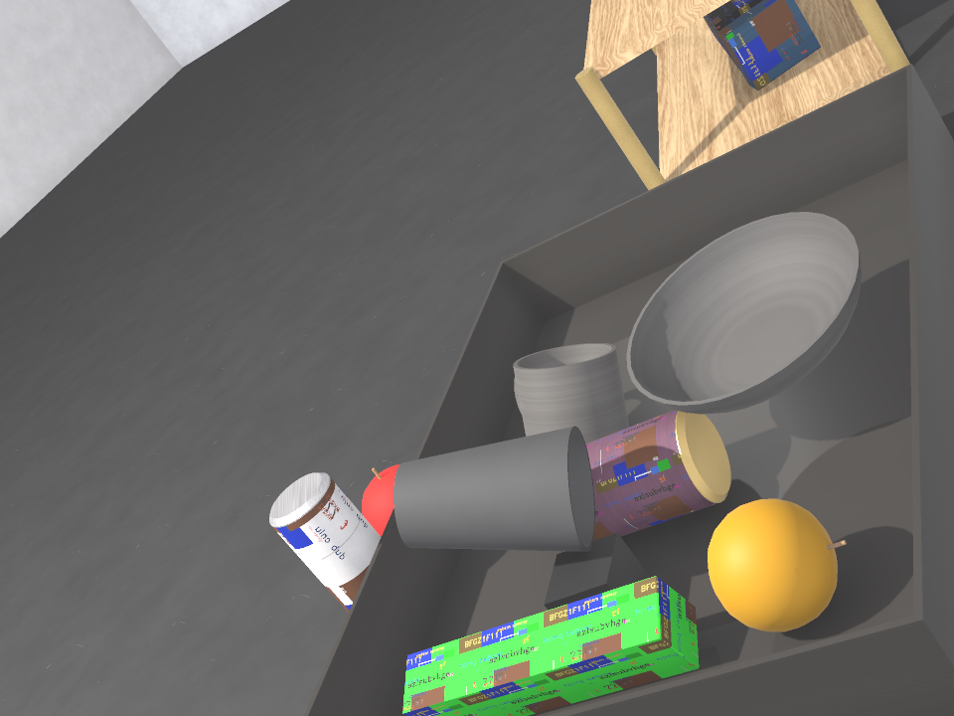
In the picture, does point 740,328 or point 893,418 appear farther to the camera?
point 740,328

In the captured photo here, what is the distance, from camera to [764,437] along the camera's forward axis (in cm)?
92.9

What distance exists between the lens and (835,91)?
1288mm

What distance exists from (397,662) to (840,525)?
1.036ft

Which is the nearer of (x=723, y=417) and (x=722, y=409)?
(x=722, y=409)

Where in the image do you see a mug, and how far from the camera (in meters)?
(571, 390), 0.962 meters

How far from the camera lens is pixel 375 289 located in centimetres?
169.0

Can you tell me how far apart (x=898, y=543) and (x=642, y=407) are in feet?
1.04

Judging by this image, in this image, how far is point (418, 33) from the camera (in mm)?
2852

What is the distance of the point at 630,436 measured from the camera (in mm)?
897

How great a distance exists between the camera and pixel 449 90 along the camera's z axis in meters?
2.28

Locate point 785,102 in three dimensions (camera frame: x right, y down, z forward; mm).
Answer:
(298, -247, 1339)

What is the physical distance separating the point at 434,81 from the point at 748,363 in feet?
5.24

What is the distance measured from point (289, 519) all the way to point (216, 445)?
0.66 meters

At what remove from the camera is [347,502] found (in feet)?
3.20

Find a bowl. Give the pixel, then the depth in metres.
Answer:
(747,314), 0.945 metres

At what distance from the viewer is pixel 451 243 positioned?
1656 millimetres

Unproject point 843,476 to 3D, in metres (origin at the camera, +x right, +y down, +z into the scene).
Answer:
(0.223, 0.072, 0.844)

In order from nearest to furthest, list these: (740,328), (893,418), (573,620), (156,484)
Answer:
(573,620), (893,418), (740,328), (156,484)
